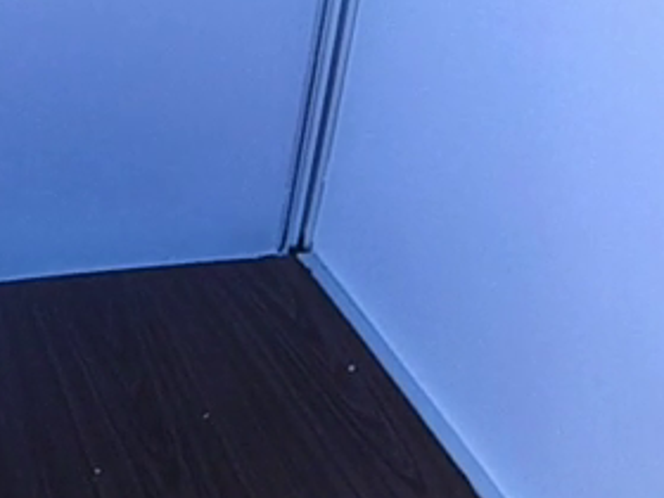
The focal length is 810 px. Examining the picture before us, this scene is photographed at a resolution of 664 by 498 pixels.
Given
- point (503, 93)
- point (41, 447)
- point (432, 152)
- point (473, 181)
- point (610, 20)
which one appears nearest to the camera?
point (610, 20)

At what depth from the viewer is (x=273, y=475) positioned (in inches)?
23.77

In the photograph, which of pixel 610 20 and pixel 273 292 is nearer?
pixel 610 20

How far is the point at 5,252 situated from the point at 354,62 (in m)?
0.418

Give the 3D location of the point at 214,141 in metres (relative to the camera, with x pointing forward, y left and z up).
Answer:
(0.858, 0.124, 0.117)

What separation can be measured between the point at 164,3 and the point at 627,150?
0.458 meters

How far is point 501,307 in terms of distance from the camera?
65.7 centimetres

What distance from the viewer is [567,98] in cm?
57.7

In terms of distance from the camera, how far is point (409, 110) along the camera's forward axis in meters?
0.759

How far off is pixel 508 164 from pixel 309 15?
309mm

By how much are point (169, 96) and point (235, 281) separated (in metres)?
0.205

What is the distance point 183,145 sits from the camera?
84.5 cm

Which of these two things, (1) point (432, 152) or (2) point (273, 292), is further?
(2) point (273, 292)

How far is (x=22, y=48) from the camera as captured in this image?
2.328 feet

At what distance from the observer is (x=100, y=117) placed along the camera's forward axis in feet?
2.570

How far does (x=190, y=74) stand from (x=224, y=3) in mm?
82

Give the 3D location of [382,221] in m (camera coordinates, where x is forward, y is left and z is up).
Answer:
(0.814, -0.051, 0.028)

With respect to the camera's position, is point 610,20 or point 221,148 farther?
point 221,148

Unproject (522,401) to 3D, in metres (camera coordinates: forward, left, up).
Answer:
(0.635, -0.157, -0.120)

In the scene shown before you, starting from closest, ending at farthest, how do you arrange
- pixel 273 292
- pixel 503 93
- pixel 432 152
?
pixel 503 93
pixel 432 152
pixel 273 292

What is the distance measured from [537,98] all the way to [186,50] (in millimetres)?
363

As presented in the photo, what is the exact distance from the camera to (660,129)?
19.84 inches

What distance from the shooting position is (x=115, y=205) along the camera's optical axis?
840mm
